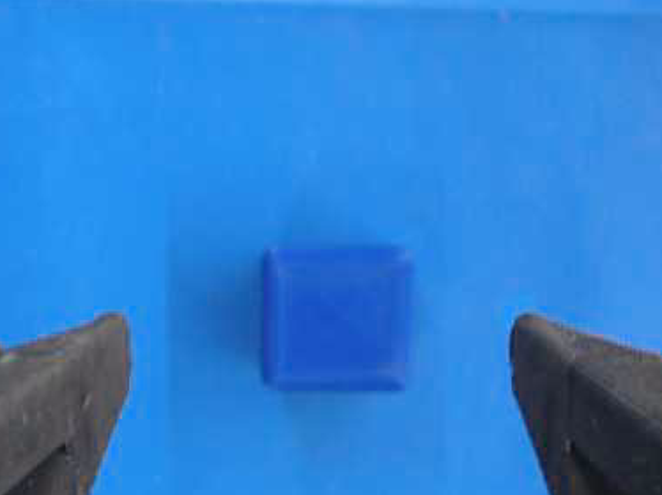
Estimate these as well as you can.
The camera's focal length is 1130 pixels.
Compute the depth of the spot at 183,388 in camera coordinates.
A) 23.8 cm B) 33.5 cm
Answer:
B
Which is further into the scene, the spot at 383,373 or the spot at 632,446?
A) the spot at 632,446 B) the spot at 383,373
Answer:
B
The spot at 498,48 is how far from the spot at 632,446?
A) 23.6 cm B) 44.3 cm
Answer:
A
